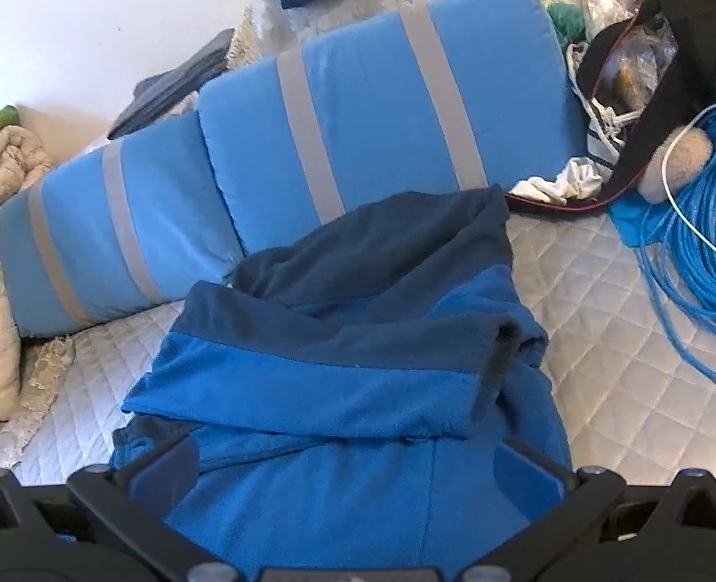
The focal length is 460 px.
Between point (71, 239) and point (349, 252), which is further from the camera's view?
point (71, 239)

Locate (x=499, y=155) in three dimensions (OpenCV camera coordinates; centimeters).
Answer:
(20.9, -20.2, 64.8)

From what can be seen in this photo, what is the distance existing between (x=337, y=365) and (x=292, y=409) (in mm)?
64

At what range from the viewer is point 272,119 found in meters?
0.710

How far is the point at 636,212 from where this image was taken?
0.538 metres

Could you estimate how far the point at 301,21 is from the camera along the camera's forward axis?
0.730 meters

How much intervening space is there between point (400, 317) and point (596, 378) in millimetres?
226

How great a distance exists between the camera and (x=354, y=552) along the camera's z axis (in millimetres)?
317

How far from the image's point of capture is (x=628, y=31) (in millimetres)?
472

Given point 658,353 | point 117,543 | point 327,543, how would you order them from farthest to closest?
point 658,353 → point 327,543 → point 117,543

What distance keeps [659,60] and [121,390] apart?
97.1 cm

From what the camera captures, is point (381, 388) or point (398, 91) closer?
point (381, 388)

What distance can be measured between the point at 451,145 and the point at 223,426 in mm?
495

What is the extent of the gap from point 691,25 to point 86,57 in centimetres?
130.1

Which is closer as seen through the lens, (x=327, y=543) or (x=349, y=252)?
(x=327, y=543)

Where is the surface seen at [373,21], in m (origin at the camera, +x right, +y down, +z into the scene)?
(0.026, -0.429, 0.651)

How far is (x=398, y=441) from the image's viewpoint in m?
0.392

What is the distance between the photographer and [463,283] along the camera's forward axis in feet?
1.644

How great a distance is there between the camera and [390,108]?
0.660 meters

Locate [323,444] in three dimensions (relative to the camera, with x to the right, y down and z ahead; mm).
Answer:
(-32, 144, 422)

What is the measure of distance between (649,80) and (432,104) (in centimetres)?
31.8

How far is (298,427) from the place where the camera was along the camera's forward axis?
0.426 m

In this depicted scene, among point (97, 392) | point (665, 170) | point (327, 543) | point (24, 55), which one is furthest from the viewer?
point (24, 55)
